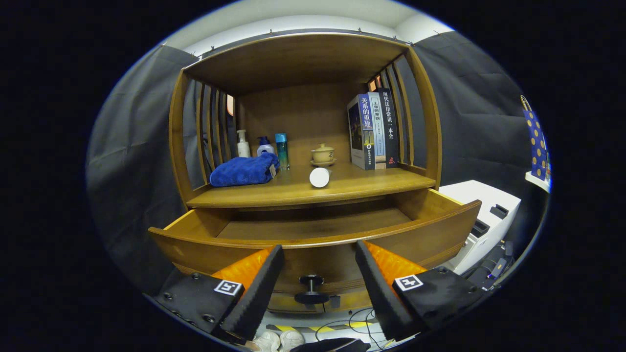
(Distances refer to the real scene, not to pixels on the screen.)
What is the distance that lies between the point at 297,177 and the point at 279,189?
10.7cm

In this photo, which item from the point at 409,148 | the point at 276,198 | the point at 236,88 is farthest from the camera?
the point at 236,88

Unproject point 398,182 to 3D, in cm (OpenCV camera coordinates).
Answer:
(17.8, -0.1, 32.3)

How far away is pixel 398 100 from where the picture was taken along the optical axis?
0.39m

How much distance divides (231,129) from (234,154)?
0.12 metres

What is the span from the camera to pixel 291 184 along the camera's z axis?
15.08 inches

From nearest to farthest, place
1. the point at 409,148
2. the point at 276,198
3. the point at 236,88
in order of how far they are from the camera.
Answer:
the point at 276,198 → the point at 409,148 → the point at 236,88

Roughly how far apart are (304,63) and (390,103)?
11.70 inches

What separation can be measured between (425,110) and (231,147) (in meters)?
0.65

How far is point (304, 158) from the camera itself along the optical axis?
64.8 centimetres

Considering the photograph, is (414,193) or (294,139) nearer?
(414,193)

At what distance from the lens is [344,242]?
15.1 centimetres

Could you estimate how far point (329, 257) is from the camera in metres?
0.15

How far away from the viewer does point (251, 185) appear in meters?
0.39

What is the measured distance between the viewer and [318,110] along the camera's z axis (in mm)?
580

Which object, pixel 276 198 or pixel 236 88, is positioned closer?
pixel 276 198

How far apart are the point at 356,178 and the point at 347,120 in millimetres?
350

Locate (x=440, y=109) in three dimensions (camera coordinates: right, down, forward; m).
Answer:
(0.836, -0.566, 0.727)

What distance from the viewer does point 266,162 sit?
0.45 metres

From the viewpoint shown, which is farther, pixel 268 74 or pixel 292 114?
pixel 292 114

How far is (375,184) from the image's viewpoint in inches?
13.09

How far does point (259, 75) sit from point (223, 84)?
13.9 centimetres

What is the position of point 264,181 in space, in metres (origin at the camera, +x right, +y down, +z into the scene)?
(-0.137, -0.003, 0.401)
